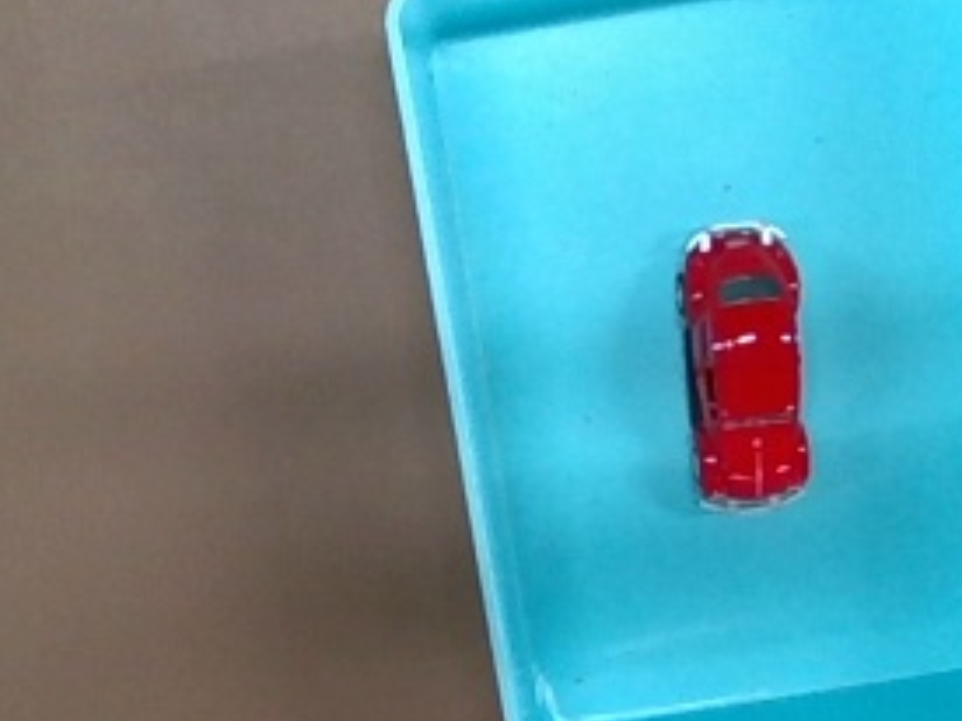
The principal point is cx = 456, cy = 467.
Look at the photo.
Input: In centimetres, what is the displacement from the camera's optical center to the toy? Use the axes x right, y up, z backward.
Output: 11.0, 3.6, -51.8
